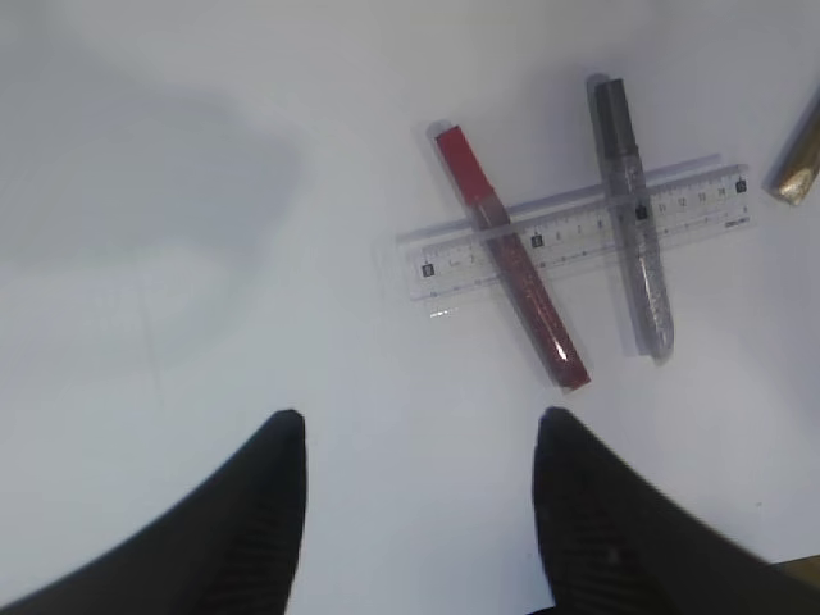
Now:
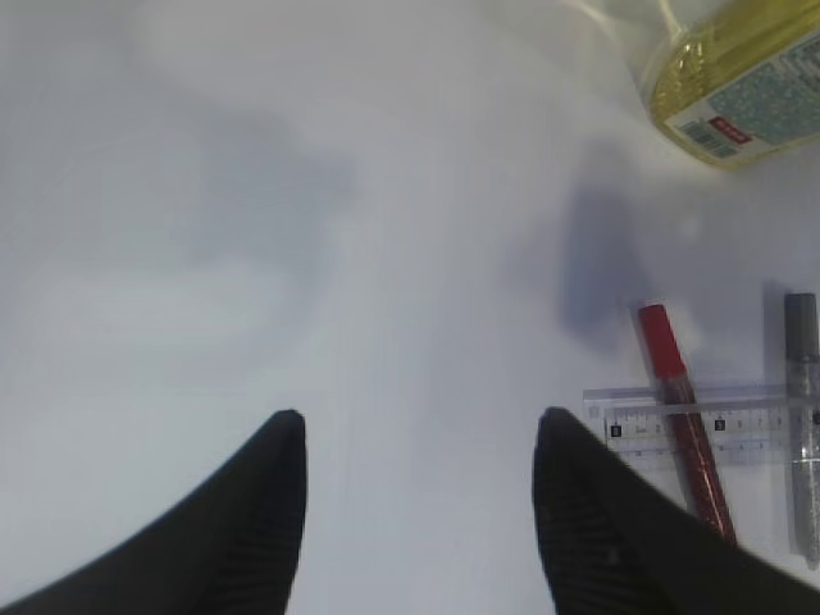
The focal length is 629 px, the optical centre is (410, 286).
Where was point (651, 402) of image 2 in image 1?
[465, 234]
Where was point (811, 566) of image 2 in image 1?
[660, 363]
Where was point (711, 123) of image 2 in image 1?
out of view
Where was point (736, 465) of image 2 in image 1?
[562, 279]
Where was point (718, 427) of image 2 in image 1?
[535, 243]
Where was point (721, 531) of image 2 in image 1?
[553, 346]
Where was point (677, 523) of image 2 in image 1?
on the gripper
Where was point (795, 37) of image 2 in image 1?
out of view
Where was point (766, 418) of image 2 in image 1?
[586, 224]
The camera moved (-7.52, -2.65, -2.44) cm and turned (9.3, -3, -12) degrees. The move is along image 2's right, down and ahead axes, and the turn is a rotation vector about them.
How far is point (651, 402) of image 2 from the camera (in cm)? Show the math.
In image 1: (465, 234)
Lens distortion: small
Corrected for the turn = (465, 234) rotated by (-9.3, 3, 12) degrees = (497, 352)
Shift in x = 497 - 651 = -154 px
Pixels from centre = 497 - 410 = 87 px
Depth = (focal length * move right - pixels from centre * move ahead) / shift = (629 * (-7.52) - 87 * (-2.44)) / (-154) = (-4730.08 - (-212.28)) / (-154) = -4517.8 / (-154) = 29.3 cm
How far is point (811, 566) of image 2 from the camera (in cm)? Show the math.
In image 1: (660, 363)
Lens distortion: small
Corrected for the turn = (660, 363) rotated by (-9.3, 3, 12) degrees = (676, 530)
Shift in x = 676 - 811 = -135 px
Pixels from centre = 676 - 410 = 266 px
Depth = (focal length * move right - pixels from centre * move ahead) / shift = (629 * (-7.52) - 266 * (-2.44)) / (-135) = (-4730.08 - (-649.04)) / (-135) = -4081.04 / (-135) = 30.2 cm
